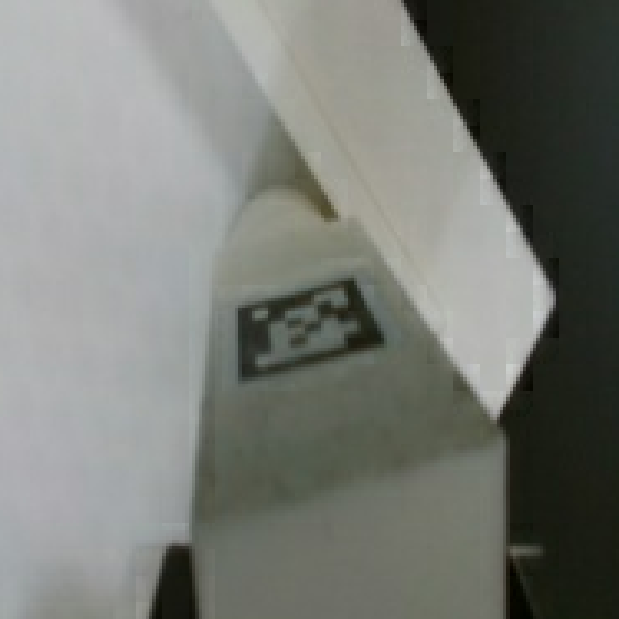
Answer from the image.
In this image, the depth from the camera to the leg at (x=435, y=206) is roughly 5 inches.
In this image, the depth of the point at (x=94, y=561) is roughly 6 inches.
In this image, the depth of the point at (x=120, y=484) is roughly 5 inches.
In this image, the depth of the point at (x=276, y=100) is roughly 4 inches.
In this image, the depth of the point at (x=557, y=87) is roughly 6 inches.
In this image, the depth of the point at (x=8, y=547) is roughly 5 inches.
